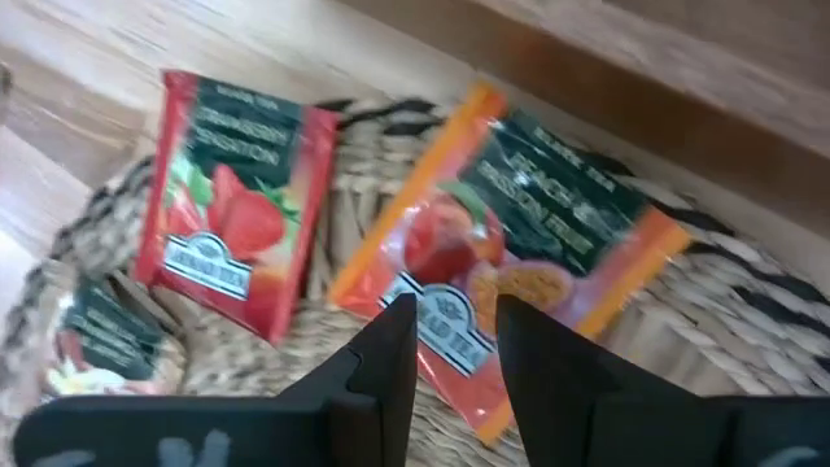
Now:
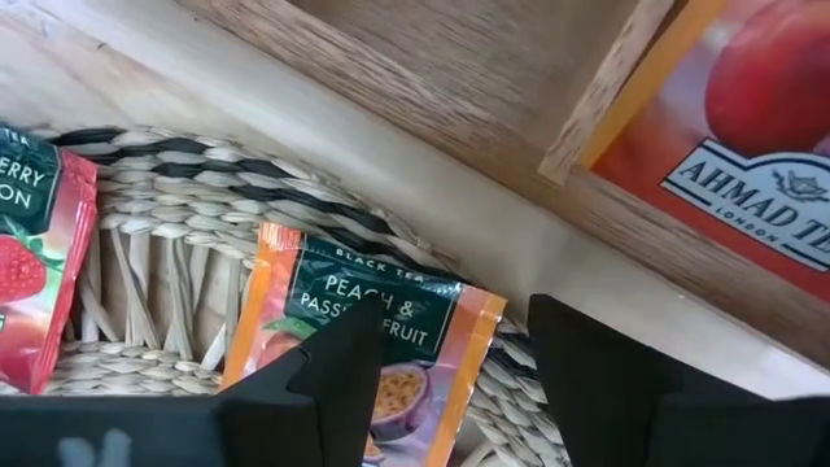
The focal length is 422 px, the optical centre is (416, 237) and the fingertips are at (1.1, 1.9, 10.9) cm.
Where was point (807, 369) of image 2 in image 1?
out of view
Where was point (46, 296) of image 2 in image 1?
[284, 246]
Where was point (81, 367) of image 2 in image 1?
[306, 323]
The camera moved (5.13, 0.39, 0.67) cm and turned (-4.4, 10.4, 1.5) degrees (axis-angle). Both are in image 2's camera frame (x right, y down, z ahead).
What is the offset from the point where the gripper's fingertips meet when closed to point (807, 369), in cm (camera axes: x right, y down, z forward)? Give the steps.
Match in image 1: out of view, so can't triangulate
Depth ~ 11.1 cm
Right of the camera = (x - centre x) * depth / focal length = (807 - 416) * 11.1 / 422 = 10.3 cm
Down from the camera = (y - centre y) * depth / focal length = (369 - 237) * 11.1 / 422 = 3.5 cm
Offset = (right, down, depth) - fingertips = (10.3, 3.5, 11.1) - (1.1, 1.9, 10.9) = (9.2, 1.6, 0.2) cm
Between the fingers? no
